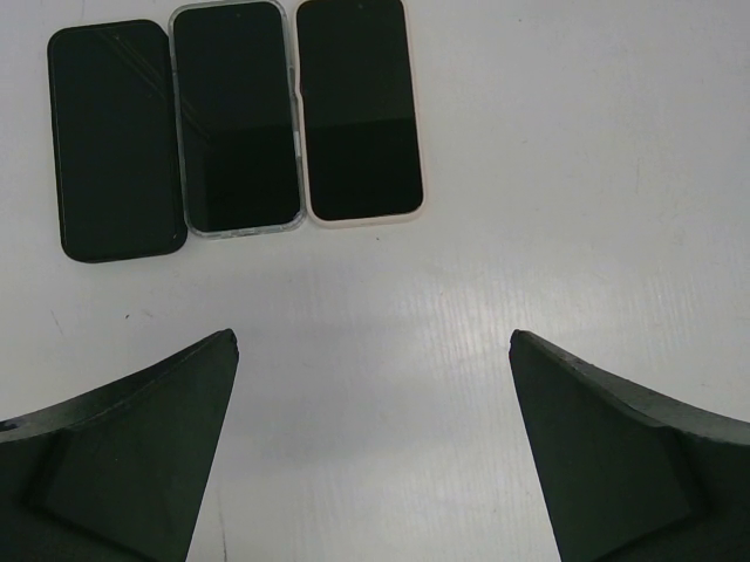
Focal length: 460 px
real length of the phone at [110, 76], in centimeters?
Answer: close to 15.0 cm
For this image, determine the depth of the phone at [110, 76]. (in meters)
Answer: 0.286 m.
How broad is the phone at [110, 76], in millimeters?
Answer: About 75 mm across.
